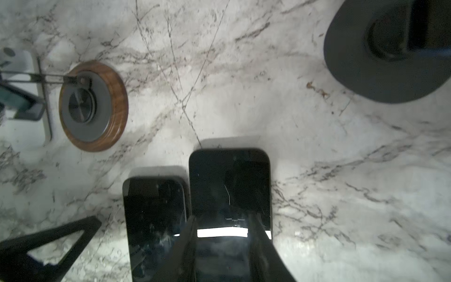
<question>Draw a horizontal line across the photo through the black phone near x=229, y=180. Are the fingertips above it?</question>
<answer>nope</answer>
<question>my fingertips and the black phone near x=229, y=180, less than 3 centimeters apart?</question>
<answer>nope</answer>
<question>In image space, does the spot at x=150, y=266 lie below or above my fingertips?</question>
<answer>below</answer>
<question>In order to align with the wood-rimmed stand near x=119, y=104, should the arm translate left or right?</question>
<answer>left</answer>
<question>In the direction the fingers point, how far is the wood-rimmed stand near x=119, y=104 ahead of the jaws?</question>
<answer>97 millimeters</answer>
